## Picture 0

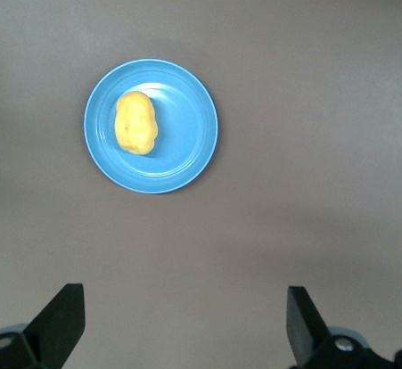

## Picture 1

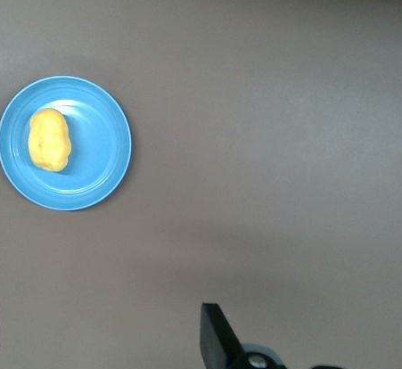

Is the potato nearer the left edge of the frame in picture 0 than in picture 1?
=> no
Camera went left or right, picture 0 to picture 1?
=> right
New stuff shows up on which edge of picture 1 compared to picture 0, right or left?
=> right
